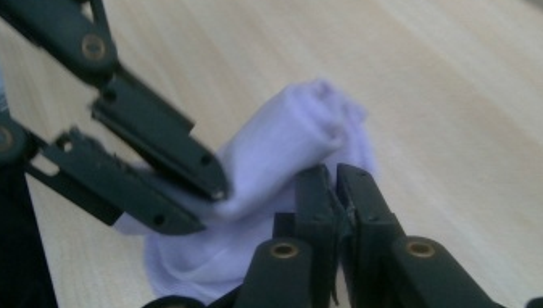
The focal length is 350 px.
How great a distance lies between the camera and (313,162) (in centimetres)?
9.0

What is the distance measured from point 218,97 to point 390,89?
80mm

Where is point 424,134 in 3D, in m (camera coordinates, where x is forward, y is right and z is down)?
(0.139, 0.063, -0.008)

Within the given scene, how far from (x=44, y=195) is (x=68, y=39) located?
105 millimetres

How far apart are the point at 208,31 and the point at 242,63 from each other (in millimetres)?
32

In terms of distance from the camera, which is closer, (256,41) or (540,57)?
(540,57)

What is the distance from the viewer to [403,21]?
168 millimetres

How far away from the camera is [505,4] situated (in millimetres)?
160

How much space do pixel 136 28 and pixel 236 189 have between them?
15.5 cm

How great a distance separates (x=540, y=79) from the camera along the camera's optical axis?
0.14 metres

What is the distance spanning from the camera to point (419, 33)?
163 mm

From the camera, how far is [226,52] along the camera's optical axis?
0.599ft

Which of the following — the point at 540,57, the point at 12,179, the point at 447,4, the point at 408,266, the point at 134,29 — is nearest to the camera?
the point at 408,266

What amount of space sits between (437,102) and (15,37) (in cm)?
23.8

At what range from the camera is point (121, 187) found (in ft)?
0.28

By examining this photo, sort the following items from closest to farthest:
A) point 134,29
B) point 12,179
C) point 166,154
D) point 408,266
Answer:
point 408,266 → point 166,154 → point 134,29 → point 12,179

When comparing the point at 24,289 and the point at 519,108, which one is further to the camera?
the point at 24,289

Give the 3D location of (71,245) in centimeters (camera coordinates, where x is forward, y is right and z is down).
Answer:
(15.0, -8.3, 3.9)

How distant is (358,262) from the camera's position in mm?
69

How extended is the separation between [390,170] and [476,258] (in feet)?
0.14

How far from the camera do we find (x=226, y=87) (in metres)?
0.17

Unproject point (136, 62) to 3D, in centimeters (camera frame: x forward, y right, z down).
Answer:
(19.2, -7.1, -4.8)

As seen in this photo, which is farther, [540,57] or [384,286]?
[540,57]
